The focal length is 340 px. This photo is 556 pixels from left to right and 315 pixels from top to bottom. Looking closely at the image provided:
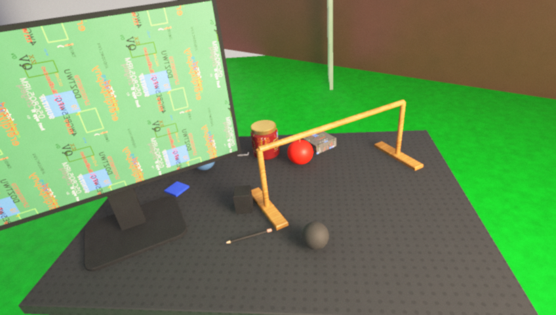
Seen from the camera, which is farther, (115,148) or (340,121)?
(340,121)

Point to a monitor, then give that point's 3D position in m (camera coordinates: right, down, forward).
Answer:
(112,118), at (-0.325, -0.077, 0.663)

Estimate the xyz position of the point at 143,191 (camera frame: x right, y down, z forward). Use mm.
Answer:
(-372, 94, 937)

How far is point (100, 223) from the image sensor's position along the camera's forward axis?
819 millimetres

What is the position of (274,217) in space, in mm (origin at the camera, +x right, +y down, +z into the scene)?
(-8, 138, 779)

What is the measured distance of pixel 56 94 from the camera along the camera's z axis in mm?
604

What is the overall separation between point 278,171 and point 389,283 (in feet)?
1.46

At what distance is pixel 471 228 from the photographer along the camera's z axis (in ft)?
2.34

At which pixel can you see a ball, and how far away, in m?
(315, 235), 0.669 m

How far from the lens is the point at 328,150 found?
1.04 metres

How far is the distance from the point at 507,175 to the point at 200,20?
224.8cm

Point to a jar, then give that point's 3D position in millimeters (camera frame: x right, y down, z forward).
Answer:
(264, 136), at (-39, -60, 975)

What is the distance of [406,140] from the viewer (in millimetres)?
1046

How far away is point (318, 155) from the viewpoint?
1015mm

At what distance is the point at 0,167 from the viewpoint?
613 mm

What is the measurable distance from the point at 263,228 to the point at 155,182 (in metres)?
0.39

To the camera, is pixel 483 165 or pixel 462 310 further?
pixel 483 165

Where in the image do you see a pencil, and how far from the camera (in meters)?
[249,235], 0.744 meters

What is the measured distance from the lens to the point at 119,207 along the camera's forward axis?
0.76 m

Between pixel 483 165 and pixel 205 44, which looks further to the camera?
pixel 483 165

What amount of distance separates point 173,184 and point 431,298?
26.90 inches
